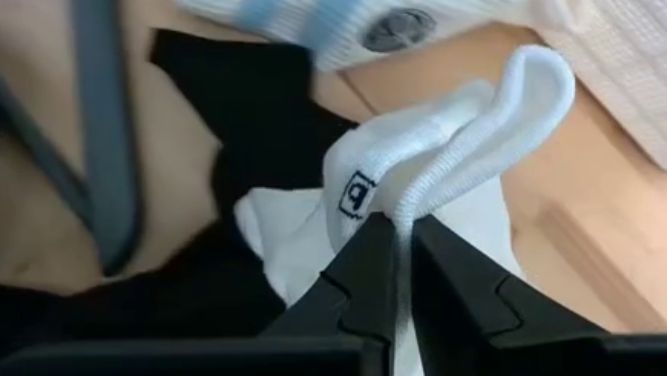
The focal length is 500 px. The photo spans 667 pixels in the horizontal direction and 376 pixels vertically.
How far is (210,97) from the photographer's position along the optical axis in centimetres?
23.1

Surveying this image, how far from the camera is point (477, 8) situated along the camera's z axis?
206 millimetres

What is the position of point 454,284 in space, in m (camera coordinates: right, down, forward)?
(0.018, 0.014, 0.073)

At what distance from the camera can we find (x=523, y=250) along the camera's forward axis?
0.248m

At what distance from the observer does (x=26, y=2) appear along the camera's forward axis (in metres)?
0.235

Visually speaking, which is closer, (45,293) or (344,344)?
(344,344)

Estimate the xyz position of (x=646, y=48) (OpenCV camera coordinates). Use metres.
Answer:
(0.132, -0.058, 0.197)

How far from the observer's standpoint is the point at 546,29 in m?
0.239

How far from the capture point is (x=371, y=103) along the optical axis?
246 millimetres

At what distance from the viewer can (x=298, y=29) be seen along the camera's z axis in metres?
0.222

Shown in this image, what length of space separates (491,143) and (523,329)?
62 mm

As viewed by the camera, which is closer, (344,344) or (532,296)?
(344,344)

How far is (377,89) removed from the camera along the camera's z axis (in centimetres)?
24.7

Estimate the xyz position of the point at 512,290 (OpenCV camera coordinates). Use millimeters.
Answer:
(26, 15, 70)

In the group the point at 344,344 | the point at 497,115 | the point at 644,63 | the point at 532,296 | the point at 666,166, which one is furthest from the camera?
the point at 666,166

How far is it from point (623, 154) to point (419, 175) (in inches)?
7.85

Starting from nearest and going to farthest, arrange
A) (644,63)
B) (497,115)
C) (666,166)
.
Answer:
(497,115)
(644,63)
(666,166)

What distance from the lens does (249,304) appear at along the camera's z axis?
21.9 cm

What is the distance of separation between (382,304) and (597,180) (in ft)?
0.754

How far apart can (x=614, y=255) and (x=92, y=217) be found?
0.254 m

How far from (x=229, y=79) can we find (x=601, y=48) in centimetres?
17.3

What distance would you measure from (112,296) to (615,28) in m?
0.244

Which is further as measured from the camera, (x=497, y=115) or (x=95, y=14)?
(x=95, y=14)
